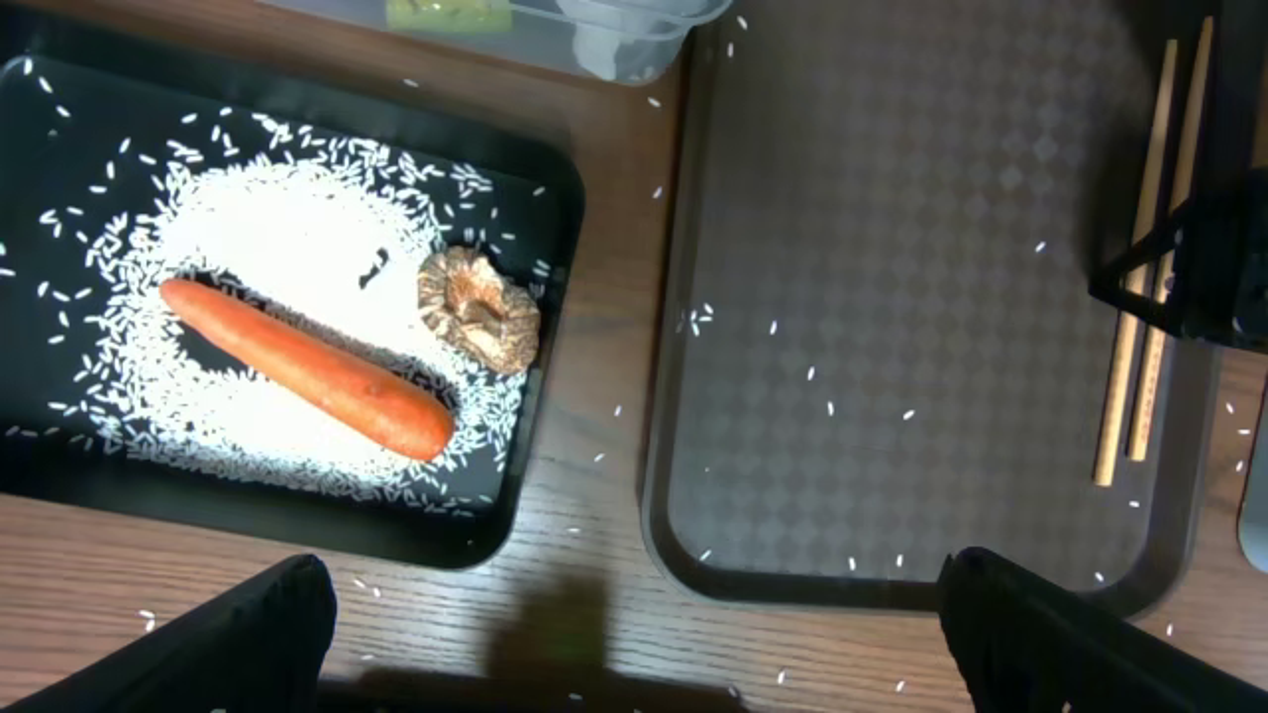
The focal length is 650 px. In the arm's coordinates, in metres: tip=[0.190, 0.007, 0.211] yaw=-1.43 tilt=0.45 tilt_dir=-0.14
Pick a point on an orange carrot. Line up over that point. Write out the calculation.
Orange carrot: at (349, 387)
Spot straight below the gripper: (576, 413)
Gap right in the picture ≈ -0.099 m
Gap up in the picture ≈ 0.015 m
Picture right, in the arm's axes = (cos(yaw), sin(yaw)) = (cos(-1.43), sin(-1.43)) = (0.140, -0.990)
Picture up, in the arm's axes = (-sin(yaw), cos(yaw)) = (0.990, 0.140)
Move = gap right × picture right + gap up × picture up = -0.099 × (0.140, -0.990) + 0.015 × (0.990, 0.140) = (0.001, 0.100) m
Goal = tip + move = (0.190, 0.007) + (0.001, 0.100) = (0.191, 0.107) m
Length of the move = √(0.001² + 0.100²) = 0.100 m
Lined up before the move (within 0.02 m)? 0.100 ≥ 0.02, so no
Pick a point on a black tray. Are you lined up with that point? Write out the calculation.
Black tray: at (129, 82)
Spot straight below the gripper: (576, 413)
Gap right in the picture ≈ -0.198 m
Gap up in the picture ≈ 0.148 m
Picture right, in the arm's axes = (cos(yaw), sin(yaw)) = (cos(-1.43), sin(-1.43)) = (0.140, -0.990)
Picture up, in the arm's axes = (-sin(yaw), cos(yaw)) = (0.990, 0.140)
Move = gap right × picture right + gap up × picture up = -0.198 × (0.140, -0.990) + 0.148 × (0.990, 0.140) = (0.119, 0.217) m
Goal = tip + move = (0.190, 0.007) + (0.119, 0.217) = (0.309, 0.224) m
Length of the move = √(0.119² + 0.217²) = 0.247 m
Lined up (within 0.02 m)? 0.247 ≥ 0.02, so no
